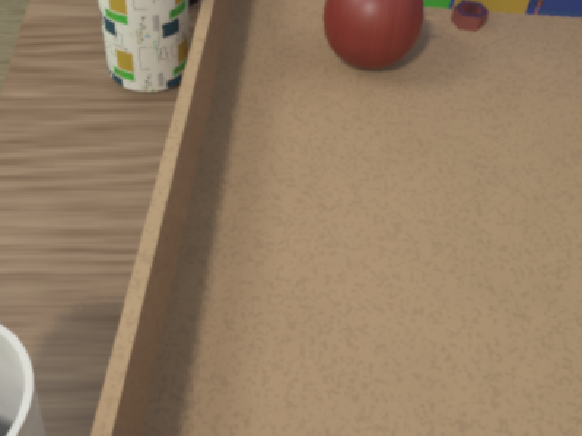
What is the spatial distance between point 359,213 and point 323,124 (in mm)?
89

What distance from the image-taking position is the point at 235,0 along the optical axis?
0.624m

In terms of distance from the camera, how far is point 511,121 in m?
0.538

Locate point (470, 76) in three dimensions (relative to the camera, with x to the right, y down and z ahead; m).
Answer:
(0.144, -0.114, 0.572)

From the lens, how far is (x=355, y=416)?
373mm

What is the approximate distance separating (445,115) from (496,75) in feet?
0.237

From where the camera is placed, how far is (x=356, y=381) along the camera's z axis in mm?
387

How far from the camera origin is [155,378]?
1.237ft

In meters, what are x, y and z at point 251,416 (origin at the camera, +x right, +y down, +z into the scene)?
(-0.021, 0.105, 0.368)

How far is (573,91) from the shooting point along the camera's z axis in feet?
1.863

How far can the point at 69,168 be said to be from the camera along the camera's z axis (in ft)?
1.569

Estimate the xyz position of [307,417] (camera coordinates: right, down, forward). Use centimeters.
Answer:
(0.8, 10.5, 37.0)

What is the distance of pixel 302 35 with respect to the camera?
1.952 feet

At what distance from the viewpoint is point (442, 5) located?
2.077ft

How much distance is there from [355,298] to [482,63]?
267 millimetres
